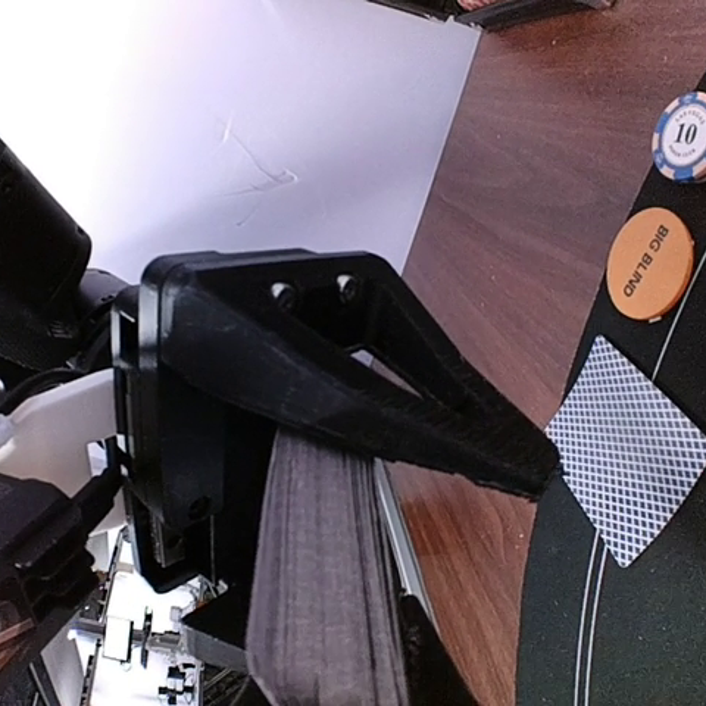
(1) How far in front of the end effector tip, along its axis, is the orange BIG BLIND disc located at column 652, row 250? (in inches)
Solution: 5 in
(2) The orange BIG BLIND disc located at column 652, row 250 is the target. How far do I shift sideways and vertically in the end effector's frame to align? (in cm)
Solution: 12 cm right, 5 cm up
